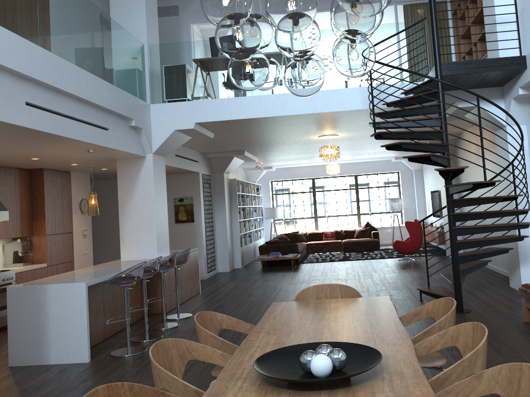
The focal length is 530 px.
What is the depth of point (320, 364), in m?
2.287
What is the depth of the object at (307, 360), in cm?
242.6
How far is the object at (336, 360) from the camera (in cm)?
240.8
